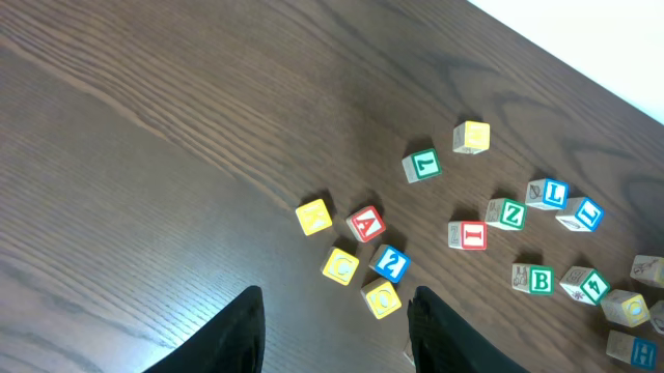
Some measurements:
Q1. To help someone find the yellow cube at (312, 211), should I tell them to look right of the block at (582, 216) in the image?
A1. No

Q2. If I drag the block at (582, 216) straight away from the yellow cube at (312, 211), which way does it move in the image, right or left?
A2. Right

